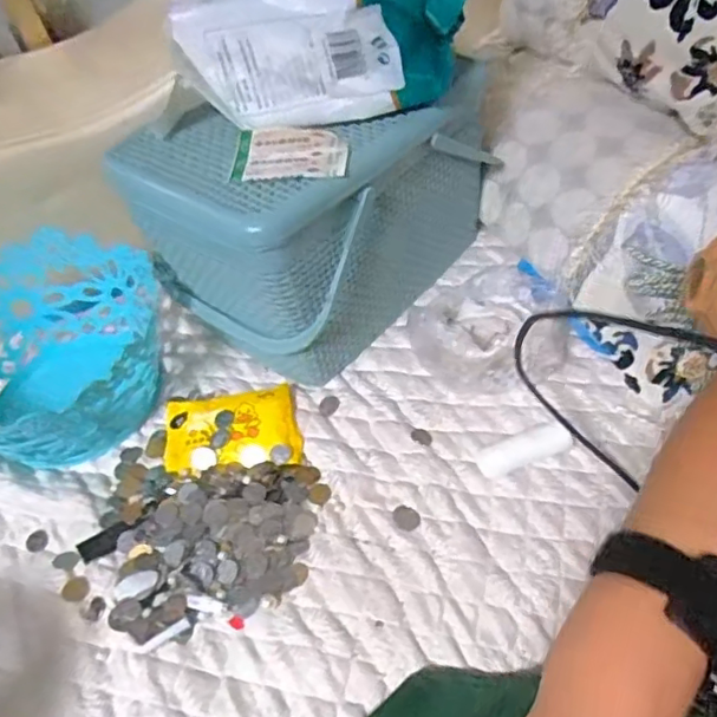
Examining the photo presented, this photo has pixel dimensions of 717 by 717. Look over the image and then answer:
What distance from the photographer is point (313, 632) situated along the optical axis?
0.502 metres

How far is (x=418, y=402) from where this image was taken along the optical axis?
0.634 m

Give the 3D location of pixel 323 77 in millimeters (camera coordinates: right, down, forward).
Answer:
(-26, -219, 551)

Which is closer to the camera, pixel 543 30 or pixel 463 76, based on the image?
pixel 463 76

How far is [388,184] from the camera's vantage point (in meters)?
0.576

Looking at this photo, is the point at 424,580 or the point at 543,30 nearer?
the point at 424,580

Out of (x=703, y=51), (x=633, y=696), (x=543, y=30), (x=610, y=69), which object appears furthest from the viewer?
(x=543, y=30)

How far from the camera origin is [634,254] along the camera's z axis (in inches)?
23.09

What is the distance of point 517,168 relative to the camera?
708mm

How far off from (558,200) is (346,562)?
1.300ft

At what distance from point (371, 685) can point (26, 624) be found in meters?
0.276

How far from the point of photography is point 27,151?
28.76 inches

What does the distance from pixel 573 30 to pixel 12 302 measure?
24.76 inches

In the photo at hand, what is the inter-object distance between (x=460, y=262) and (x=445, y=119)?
0.179 metres

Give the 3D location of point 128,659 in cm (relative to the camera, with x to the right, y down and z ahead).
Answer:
(-16.9, 22.4, 50.9)

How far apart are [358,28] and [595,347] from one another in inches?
13.43

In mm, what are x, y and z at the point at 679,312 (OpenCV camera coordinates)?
(279, -39, 570)

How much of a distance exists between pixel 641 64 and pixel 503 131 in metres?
0.155

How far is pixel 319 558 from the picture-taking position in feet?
1.783

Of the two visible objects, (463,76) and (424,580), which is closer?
(424,580)

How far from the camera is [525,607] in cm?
49.7

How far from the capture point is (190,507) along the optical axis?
568mm

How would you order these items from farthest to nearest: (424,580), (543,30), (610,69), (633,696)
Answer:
(543,30)
(610,69)
(424,580)
(633,696)
